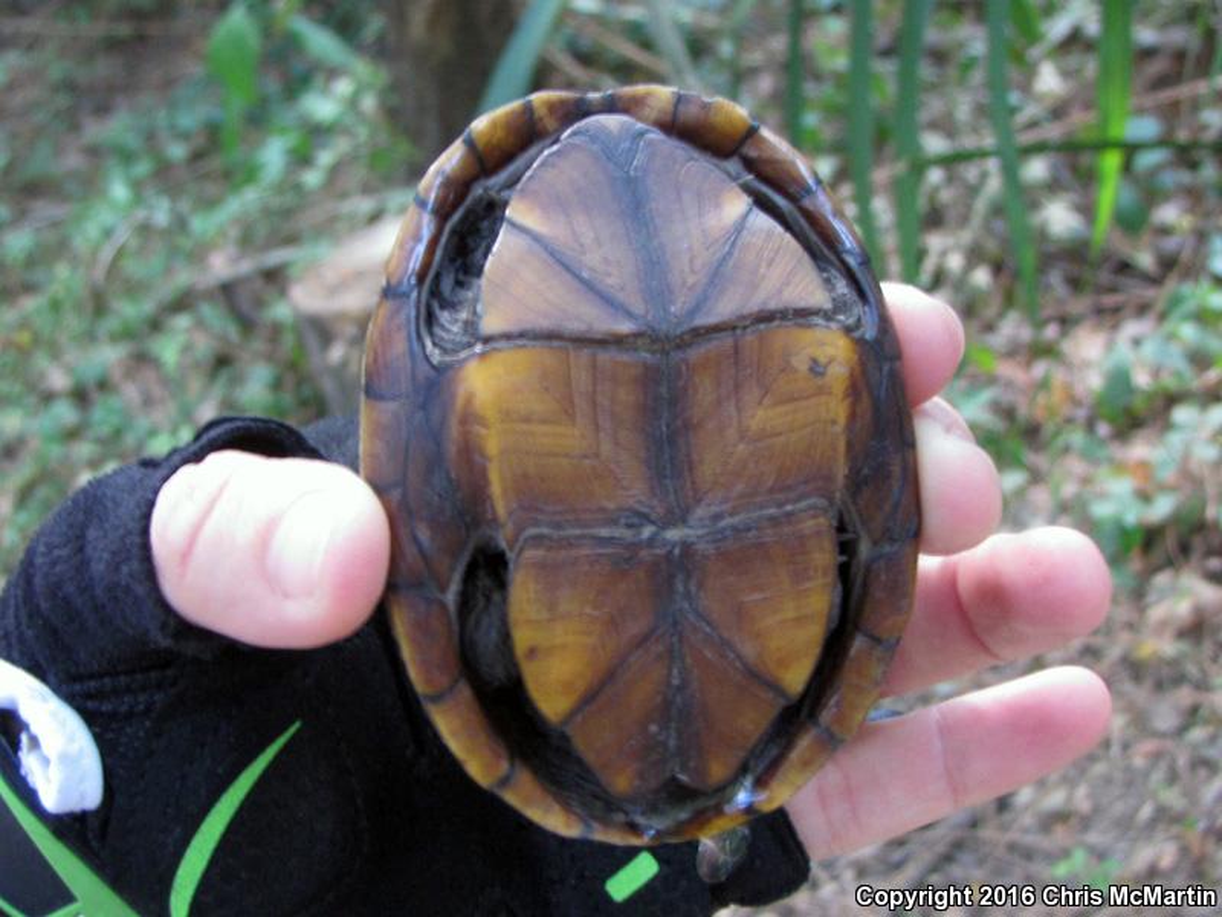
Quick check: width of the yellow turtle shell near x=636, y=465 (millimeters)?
68
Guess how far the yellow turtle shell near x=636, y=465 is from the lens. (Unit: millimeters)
239
